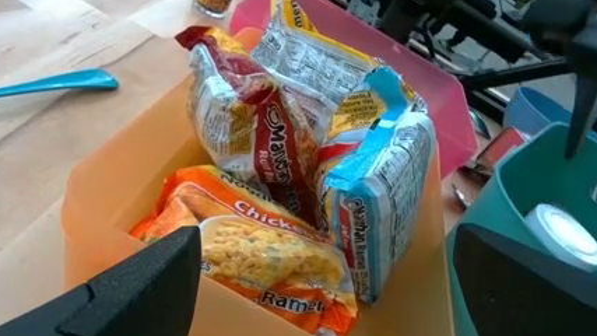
Comparing pixel (311, 202) and pixel (408, 175), the more distant object is pixel (311, 202).
Of the two, pixel (527, 59) and the noodle packets at pixel (298, 130), the one nearest the camera is the noodle packets at pixel (298, 130).
Comparing pixel (60, 101) and pixel (185, 200), the smaller distance from the camera belongs to pixel (185, 200).
The distance from the camera to pixel (216, 228) is 21.6 cm.
The photo places pixel (421, 156) at a depth of 24.1 cm.
